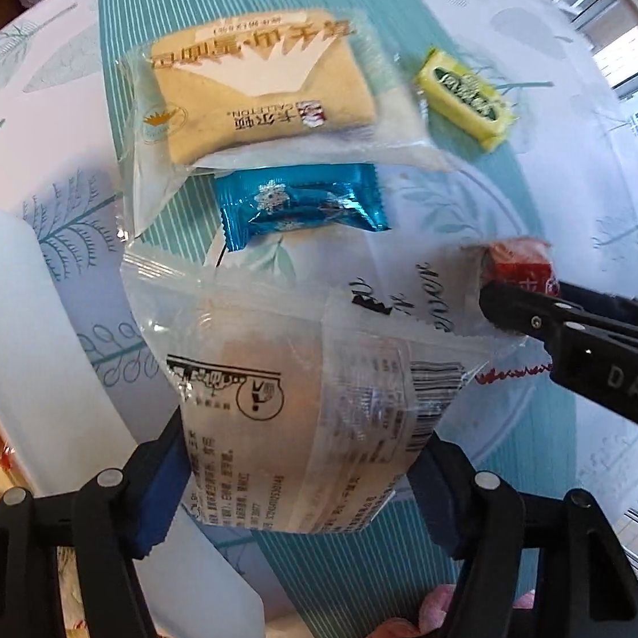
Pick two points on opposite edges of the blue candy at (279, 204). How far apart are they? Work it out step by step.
Actual span ≈ 7.6 cm
Edges: (220, 213), (380, 191)
Span in pixels = √((380 − 220)² + (213 − 191)²) = 162 px
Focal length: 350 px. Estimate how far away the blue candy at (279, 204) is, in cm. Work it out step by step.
Depth = focal length × actual span ÷ span in pixels = 350 × 7.6 ÷ 162 = 16.4 cm
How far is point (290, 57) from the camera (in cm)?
13.5
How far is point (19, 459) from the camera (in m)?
0.082
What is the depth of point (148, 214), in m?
0.141
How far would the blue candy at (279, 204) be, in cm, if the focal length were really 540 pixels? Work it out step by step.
Depth = focal length × actual span ÷ span in pixels = 540 × 7.6 ÷ 162 = 25.3 cm
